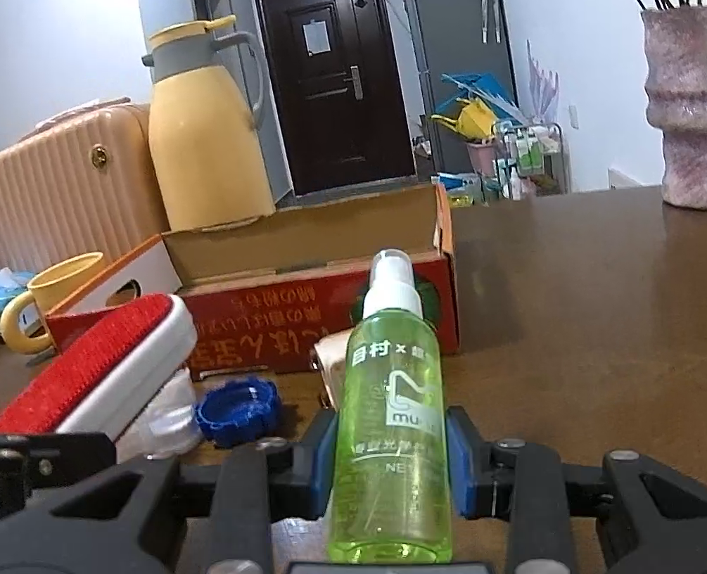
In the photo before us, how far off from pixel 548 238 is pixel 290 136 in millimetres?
4556

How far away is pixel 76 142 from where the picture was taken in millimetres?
585

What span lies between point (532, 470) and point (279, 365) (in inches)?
11.47

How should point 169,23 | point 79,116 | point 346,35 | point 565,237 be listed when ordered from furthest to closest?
1. point 346,35
2. point 169,23
3. point 79,116
4. point 565,237

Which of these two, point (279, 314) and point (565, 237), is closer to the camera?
point (279, 314)

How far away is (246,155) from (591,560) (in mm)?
568

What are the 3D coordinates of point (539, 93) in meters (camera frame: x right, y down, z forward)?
(0.851, -0.902, 2.204)

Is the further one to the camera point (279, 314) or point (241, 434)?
point (279, 314)

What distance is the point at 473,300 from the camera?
16.51 inches

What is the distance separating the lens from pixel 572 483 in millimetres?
86

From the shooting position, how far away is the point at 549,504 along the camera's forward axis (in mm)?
71

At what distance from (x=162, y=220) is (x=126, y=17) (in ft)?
8.386

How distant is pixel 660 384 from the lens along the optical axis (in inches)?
10.21

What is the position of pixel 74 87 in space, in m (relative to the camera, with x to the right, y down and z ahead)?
(-1.688, -1.188, 2.655)

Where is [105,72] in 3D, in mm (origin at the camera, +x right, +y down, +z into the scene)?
(-1447, -1232, 2607)

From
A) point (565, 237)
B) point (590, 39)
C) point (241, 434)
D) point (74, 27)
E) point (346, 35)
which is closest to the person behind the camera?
point (241, 434)

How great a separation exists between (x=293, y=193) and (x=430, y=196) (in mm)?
4501

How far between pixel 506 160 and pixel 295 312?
6.445ft

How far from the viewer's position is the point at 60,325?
377 millimetres

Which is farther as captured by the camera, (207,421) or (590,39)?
(590,39)

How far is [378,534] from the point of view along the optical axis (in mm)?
105

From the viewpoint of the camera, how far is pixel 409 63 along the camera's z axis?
4390 millimetres

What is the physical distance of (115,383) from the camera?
0.613ft
